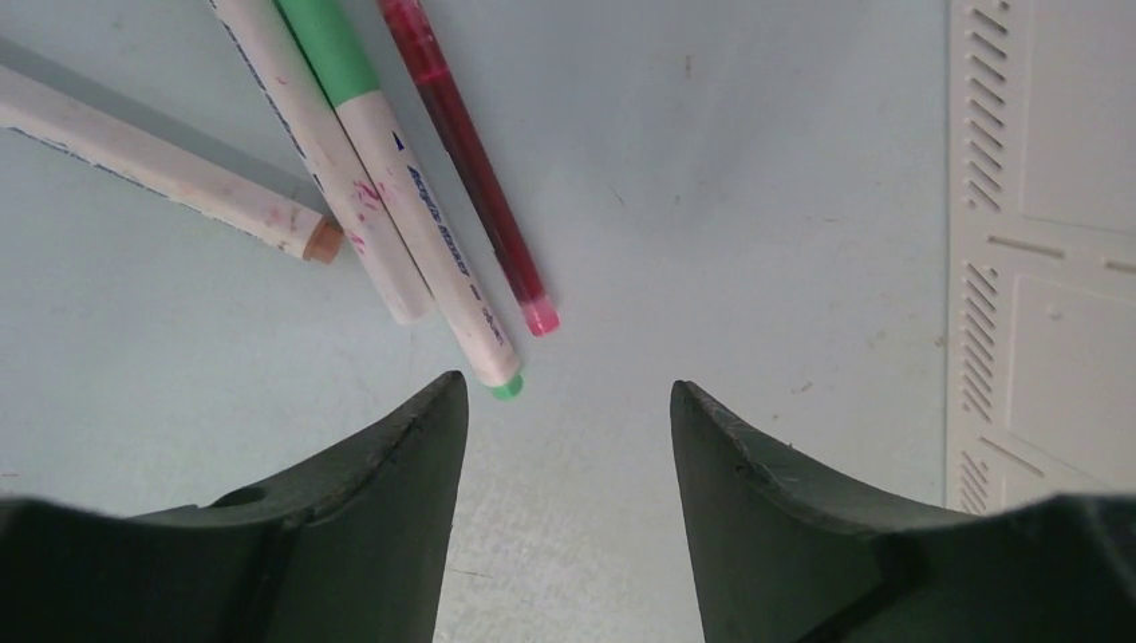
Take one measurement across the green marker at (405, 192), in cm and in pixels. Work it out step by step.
True size ≈ 1.2 cm
Opposite edges: (384, 204), (425, 182)
Size in the image = √((425 - 384)² + (204 - 182)²) = 47 px
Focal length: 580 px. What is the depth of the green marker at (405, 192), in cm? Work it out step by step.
Depth = focal length × true size / size in the image = 580 × 1.2 / 47 = 14.8 cm
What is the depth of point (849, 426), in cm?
21.9
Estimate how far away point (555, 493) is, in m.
0.201
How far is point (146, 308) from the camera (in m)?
0.152
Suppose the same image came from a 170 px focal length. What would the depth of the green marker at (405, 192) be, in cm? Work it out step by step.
Depth = focal length × true size / size in the image = 170 × 1.2 / 47 = 4.3 cm
